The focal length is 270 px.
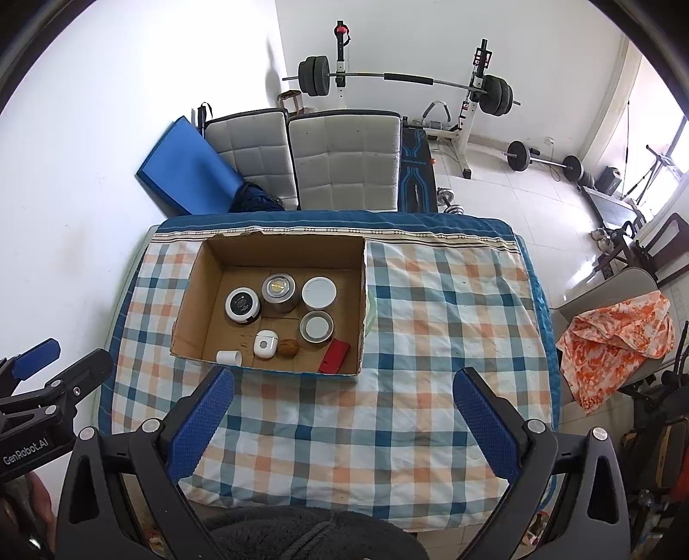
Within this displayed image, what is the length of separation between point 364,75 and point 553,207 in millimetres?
1849

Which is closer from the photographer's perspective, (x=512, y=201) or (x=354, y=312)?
(x=354, y=312)

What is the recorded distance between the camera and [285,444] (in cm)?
41.8

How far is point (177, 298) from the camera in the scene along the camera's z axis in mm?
562

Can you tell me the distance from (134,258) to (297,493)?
81.7cm

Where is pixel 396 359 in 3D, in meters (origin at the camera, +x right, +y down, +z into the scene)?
(0.104, 0.126, 0.485)

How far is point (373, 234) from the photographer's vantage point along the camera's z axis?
0.609 meters

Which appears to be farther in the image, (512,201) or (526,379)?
(512,201)

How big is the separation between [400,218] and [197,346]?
54.9 cm

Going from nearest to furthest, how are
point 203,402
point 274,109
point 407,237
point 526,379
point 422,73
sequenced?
point 203,402 → point 526,379 → point 407,237 → point 274,109 → point 422,73

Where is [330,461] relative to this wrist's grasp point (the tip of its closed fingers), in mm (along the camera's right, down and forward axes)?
(-20, 257, 269)

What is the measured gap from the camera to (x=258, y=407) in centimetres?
45.3

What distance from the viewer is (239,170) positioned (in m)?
1.017

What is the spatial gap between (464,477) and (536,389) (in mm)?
236

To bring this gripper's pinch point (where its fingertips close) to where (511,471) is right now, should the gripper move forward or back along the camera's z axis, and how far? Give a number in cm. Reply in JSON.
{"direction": "back", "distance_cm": 7.4}

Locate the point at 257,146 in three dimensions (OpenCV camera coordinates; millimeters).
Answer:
(-342, -594, 918)

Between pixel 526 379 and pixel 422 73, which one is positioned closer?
pixel 526 379

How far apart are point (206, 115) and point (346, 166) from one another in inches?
25.59

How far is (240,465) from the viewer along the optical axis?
1.303 feet

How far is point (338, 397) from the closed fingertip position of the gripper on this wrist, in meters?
0.363

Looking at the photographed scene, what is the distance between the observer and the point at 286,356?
0.490 meters

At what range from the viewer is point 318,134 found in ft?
2.589

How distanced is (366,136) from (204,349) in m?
0.809

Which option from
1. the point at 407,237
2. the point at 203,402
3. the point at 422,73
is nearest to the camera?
the point at 203,402

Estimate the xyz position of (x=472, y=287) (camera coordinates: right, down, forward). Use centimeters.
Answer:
(29.0, -1.2, 54.1)

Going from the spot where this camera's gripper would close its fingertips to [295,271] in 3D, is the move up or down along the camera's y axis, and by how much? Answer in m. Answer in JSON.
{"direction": "up", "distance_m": 0.085}

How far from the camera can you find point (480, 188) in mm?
1729
